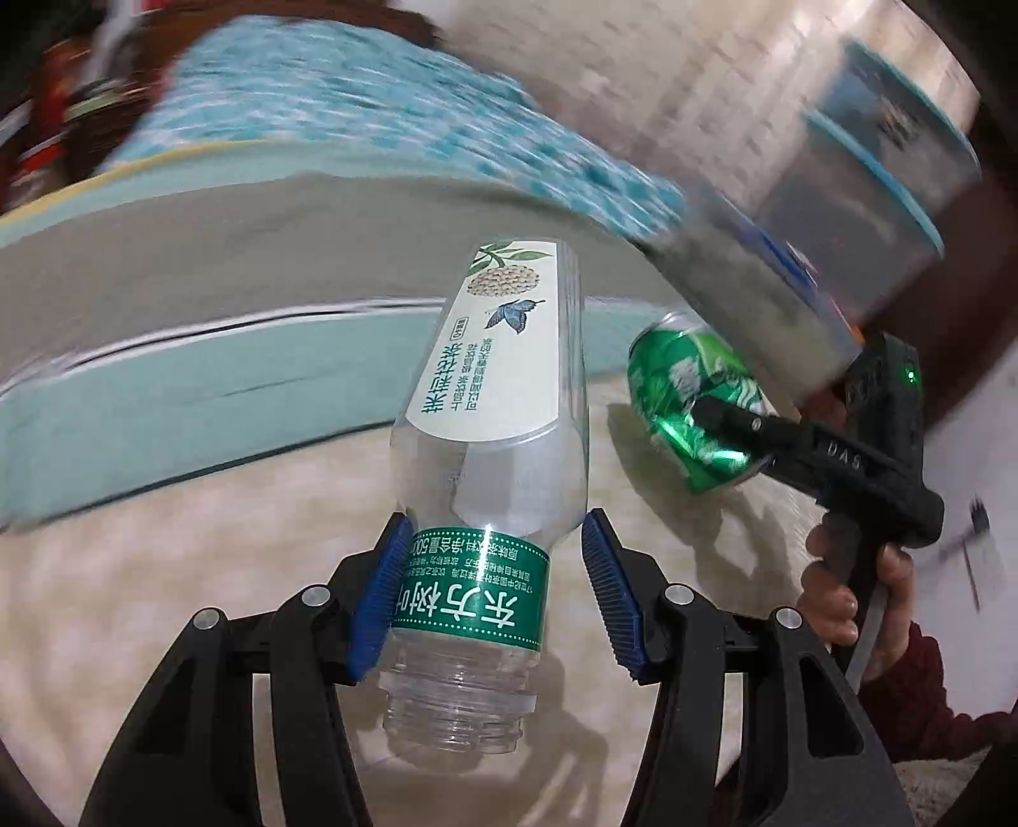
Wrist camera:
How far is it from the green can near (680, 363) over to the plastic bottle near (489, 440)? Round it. Close to 16cm.
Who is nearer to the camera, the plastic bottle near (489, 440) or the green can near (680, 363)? Should be the plastic bottle.
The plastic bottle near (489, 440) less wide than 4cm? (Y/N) N
